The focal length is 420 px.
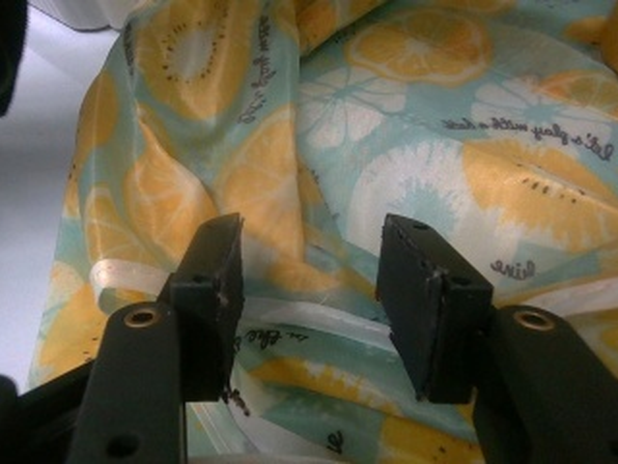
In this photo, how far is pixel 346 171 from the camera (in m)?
0.13

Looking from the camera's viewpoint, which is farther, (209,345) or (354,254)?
(354,254)

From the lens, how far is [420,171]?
0.12 meters

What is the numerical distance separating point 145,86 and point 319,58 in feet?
0.26

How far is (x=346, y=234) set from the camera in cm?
12.6

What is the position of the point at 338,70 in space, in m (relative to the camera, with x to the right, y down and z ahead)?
(0.011, -0.059, 0.154)

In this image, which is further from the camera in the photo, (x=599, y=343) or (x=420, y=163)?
(x=420, y=163)

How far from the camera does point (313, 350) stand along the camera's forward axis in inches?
3.49

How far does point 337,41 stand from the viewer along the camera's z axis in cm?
17.1

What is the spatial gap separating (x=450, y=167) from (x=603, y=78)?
0.07 m

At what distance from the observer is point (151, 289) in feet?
0.29

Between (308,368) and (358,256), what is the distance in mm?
38

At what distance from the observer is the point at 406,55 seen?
0.16 m

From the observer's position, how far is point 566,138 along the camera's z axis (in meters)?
0.13

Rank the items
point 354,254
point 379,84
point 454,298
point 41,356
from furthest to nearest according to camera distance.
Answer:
1. point 379,84
2. point 354,254
3. point 41,356
4. point 454,298

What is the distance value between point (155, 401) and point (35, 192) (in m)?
0.14

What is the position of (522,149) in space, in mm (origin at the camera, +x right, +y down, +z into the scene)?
(63, -24, 130)

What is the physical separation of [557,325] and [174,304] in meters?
0.06

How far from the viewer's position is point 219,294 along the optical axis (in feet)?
0.23

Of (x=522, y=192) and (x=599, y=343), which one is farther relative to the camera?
(x=522, y=192)

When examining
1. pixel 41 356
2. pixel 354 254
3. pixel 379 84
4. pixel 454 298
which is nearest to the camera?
pixel 454 298

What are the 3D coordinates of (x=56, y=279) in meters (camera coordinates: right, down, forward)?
(-0.077, 0.014, 0.121)

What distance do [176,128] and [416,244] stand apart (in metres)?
0.08
